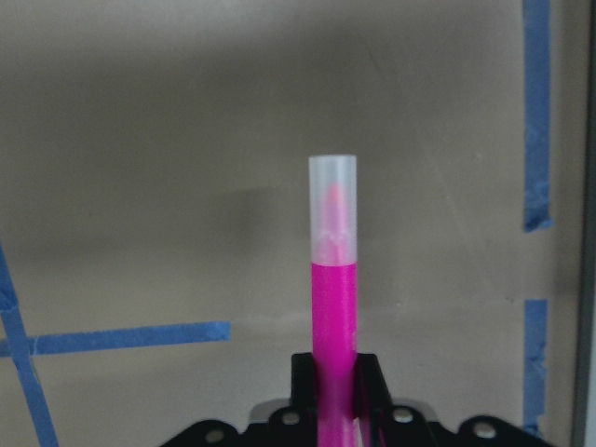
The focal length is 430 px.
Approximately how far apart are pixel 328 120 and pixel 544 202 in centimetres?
9.7

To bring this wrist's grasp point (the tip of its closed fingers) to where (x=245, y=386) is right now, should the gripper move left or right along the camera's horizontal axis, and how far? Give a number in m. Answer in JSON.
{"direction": "left", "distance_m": 0.039}

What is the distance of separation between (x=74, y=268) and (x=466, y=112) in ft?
0.600

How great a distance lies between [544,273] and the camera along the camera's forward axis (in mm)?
187

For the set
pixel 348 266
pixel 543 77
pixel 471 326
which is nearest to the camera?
pixel 348 266

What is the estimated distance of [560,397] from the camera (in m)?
0.201

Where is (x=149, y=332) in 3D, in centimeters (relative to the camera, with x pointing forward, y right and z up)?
(20.3, -7.1, -5.1)

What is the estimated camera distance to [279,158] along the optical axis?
0.181 meters

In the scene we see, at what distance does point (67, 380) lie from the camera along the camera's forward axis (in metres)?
0.212

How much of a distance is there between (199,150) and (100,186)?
47 millimetres

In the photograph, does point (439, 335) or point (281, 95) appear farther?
point (439, 335)

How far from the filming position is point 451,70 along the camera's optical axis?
0.170m

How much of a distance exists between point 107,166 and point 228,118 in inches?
2.23

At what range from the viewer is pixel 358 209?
0.605 ft

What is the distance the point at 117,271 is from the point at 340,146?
0.114 metres

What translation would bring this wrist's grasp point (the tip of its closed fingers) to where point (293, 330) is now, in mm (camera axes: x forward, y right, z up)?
(39, -16, 9)

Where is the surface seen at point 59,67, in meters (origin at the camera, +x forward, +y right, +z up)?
(0.176, -0.099, 0.064)

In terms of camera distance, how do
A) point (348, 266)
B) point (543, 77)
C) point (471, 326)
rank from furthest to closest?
point (471, 326)
point (543, 77)
point (348, 266)

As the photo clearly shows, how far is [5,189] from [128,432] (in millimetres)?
131

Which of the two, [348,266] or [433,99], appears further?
[433,99]

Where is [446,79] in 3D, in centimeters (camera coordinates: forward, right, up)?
(17.1, 5.8, 5.8)

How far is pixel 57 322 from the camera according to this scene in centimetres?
20.4

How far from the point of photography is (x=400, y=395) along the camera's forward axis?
205 millimetres

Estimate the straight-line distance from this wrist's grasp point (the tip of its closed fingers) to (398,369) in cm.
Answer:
5.4

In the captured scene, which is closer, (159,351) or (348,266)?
(348,266)

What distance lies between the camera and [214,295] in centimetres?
19.7

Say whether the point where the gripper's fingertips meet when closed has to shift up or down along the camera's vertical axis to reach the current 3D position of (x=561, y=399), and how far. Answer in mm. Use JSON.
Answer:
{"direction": "down", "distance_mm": 24}
